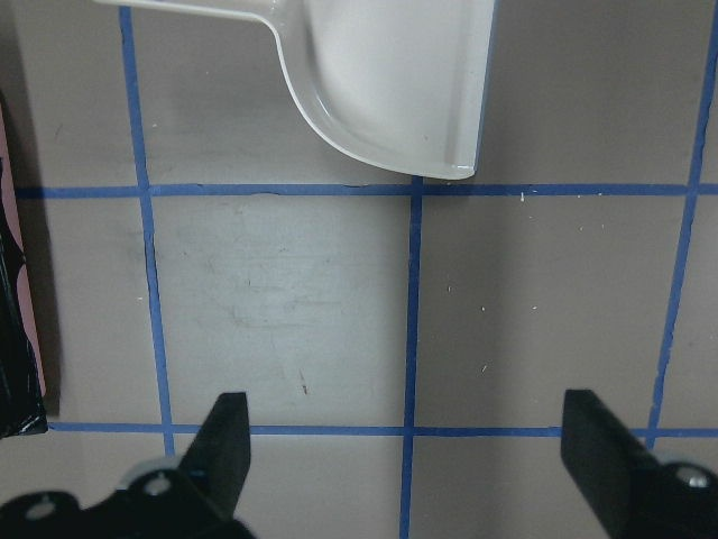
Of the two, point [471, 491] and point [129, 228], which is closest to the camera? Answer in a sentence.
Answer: Looking at point [471, 491] and point [129, 228], the camera sits closer to point [129, 228].
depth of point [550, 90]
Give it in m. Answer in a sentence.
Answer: In camera coordinates, point [550, 90] has a depth of 0.432 m.
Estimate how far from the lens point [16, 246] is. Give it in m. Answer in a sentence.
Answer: Point [16, 246] is at a depth of 0.438 m.
